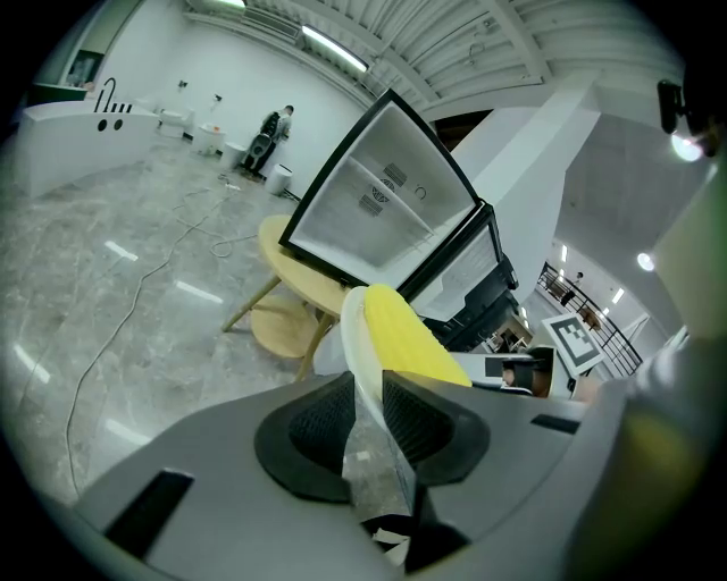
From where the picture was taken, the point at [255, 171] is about 2.666 metres away.
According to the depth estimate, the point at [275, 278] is 0.648 metres from the camera.
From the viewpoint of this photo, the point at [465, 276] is 0.660 metres away.
